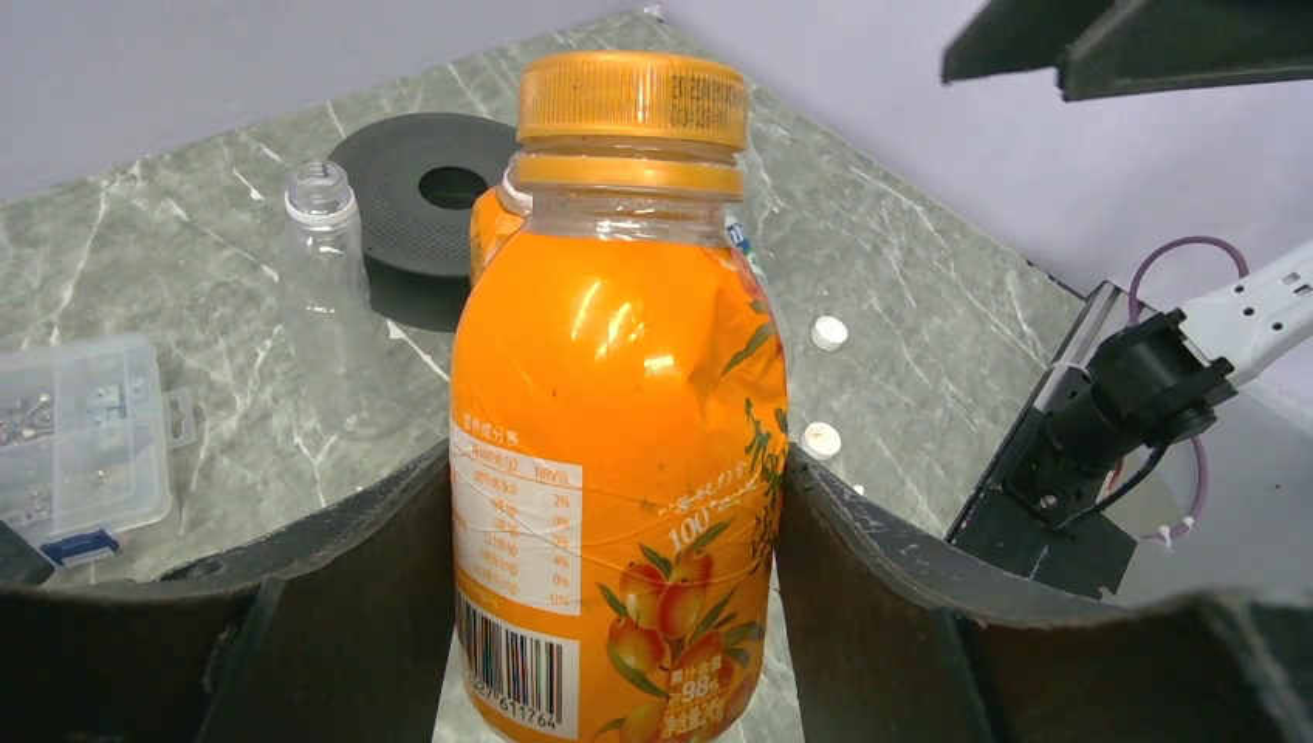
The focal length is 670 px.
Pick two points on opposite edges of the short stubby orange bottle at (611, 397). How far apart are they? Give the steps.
True span ≈ 5.6 cm
Opposite edges: (451, 397), (785, 397)
Span in pixels = 785 - 451 = 334 px
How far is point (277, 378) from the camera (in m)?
0.477
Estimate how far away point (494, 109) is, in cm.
72.5
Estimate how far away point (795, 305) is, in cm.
64.4
